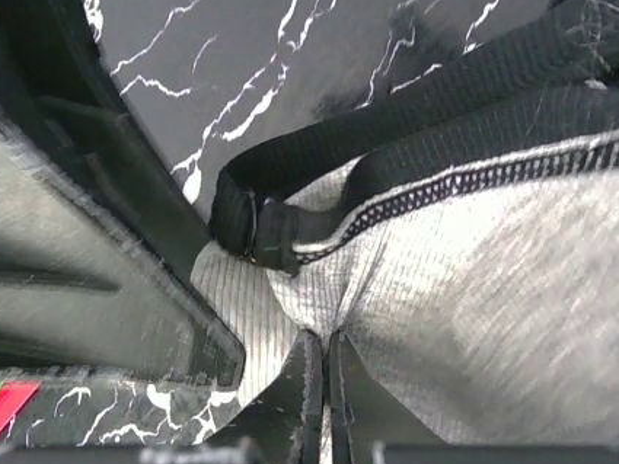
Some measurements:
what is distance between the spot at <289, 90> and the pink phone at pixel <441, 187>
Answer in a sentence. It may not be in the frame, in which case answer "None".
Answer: None
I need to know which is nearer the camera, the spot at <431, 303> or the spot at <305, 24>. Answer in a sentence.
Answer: Pretty sure it's the spot at <431, 303>.
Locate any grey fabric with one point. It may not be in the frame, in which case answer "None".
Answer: <561, 280>
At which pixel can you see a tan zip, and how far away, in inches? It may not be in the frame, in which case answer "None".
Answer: None
